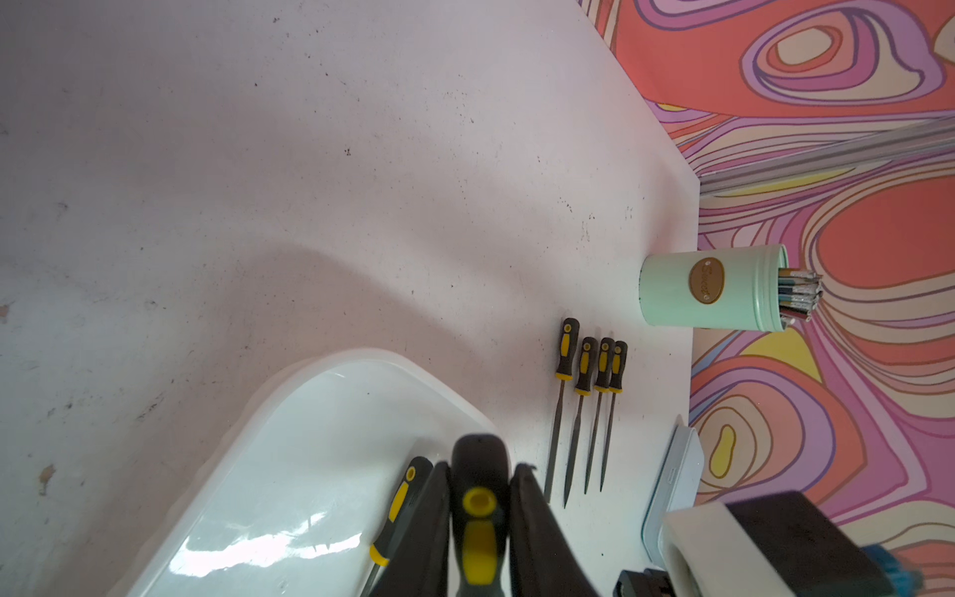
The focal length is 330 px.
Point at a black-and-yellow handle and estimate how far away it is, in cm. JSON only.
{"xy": [572, 326], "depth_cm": 35.4}
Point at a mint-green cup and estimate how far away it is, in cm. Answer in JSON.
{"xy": [704, 289], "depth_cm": 43.4}
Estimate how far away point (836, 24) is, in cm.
41.4
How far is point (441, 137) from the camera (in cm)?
26.3
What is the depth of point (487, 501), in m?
0.078
